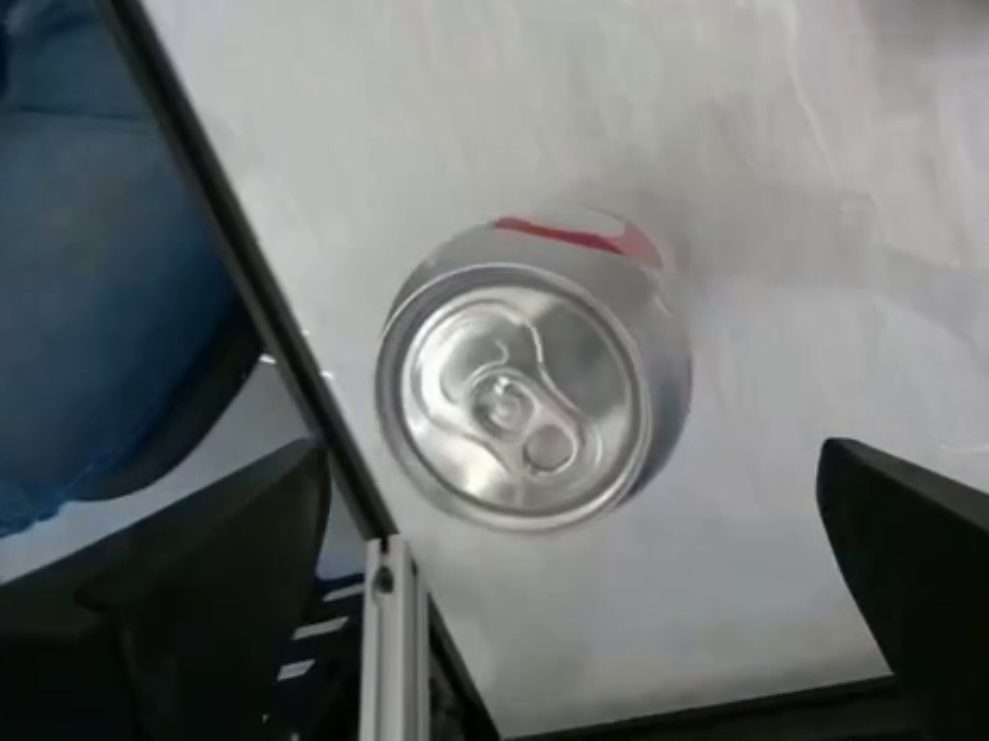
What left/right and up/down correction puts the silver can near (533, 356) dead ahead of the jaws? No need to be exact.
left 0.01 metres and up 0.01 metres
